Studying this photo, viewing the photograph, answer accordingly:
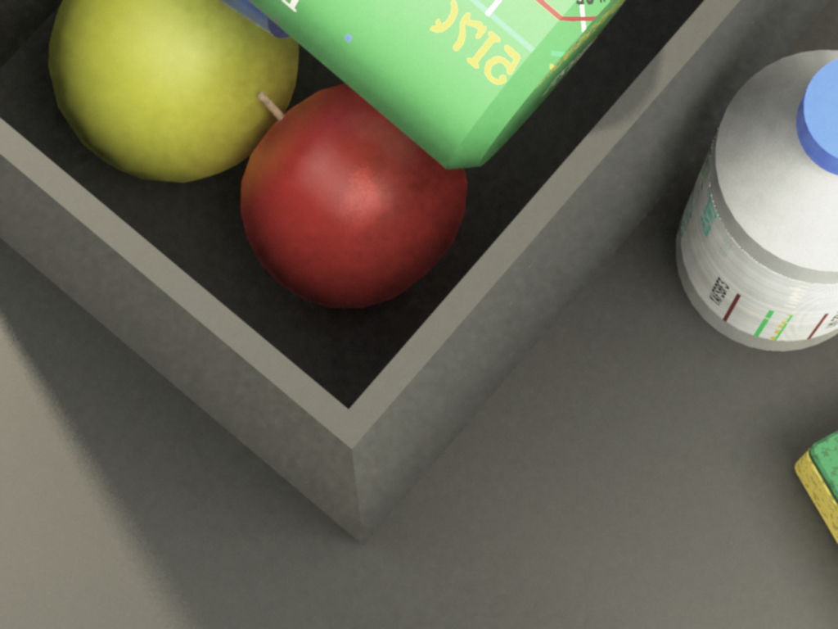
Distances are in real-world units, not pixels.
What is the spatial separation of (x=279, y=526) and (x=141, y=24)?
0.16 m

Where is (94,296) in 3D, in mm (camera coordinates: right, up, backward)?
(-98, 5, -717)

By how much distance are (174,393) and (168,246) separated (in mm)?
48

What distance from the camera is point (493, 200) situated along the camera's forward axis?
30.45 inches

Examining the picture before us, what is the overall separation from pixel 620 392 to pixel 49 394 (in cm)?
18.2

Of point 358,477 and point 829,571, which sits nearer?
point 358,477

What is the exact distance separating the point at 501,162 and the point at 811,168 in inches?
6.04

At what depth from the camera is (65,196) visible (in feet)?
1.97

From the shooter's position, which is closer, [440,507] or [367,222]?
[367,222]

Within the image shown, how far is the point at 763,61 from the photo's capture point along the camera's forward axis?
0.75 meters

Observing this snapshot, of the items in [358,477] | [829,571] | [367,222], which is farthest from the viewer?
[829,571]

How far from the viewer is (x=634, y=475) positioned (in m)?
0.76

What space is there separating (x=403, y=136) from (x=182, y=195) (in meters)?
0.10

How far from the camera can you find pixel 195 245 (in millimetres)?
769

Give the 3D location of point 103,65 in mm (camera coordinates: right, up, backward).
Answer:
(-94, 74, -709)

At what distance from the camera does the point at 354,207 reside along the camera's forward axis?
0.70 meters

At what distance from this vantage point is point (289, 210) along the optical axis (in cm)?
70.1

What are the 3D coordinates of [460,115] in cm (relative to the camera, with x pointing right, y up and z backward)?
(1.1, 5.1, -60.8)

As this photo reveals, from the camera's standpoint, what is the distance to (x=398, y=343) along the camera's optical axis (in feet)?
2.50

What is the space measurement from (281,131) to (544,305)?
94 mm

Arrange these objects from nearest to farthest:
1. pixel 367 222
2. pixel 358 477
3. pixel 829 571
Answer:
pixel 358 477 → pixel 367 222 → pixel 829 571

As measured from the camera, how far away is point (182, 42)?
0.70 m
